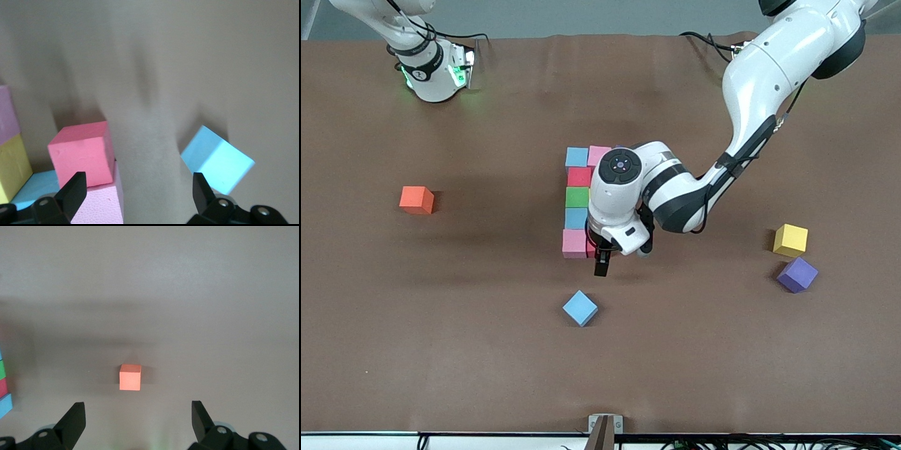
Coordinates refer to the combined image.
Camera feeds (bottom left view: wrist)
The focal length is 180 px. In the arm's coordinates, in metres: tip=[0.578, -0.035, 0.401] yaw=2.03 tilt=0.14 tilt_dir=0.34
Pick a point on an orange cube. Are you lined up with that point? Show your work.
Orange cube: at (131, 377)
Where the gripper would land: (147, 324)
Gap right in the image ≈ -0.052 m
Gap up in the image ≈ -0.152 m
Image right, in the arm's axes = (cos(yaw), sin(yaw)) = (cos(2.03), sin(2.03)) = (-0.443, 0.896)
Image up, in the arm's axes = (-sin(yaw), cos(yaw)) = (-0.896, -0.443)
Move = gap right × image right + gap up × image up = -0.052 × (-0.443, 0.896) + (-0.152) × (-0.896, -0.443) = (0.159, 0.021) m
Goal = tip + move = (0.578, -0.035) + (0.159, 0.021) = (0.737, -0.014) m
Length of the move = √(0.159² + 0.021²) = 0.160 m
Lined up (within 0.02 m)? 0.160 ≥ 0.02, so no
